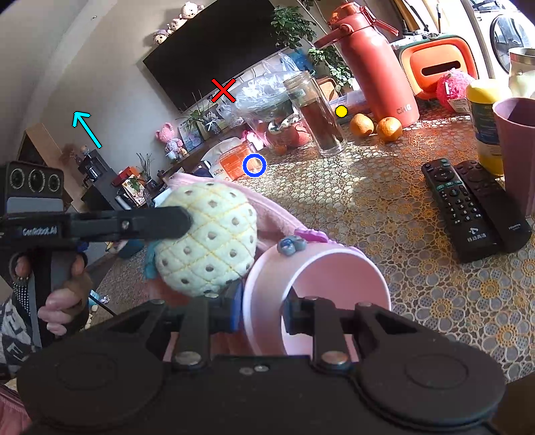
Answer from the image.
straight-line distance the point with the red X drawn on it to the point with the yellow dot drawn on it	169 centimetres.
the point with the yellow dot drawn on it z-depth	58 centimetres.
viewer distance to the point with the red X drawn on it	191 centimetres.
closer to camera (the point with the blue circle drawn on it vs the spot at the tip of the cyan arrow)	The point with the blue circle drawn on it.
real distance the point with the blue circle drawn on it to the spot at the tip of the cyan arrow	298 centimetres.
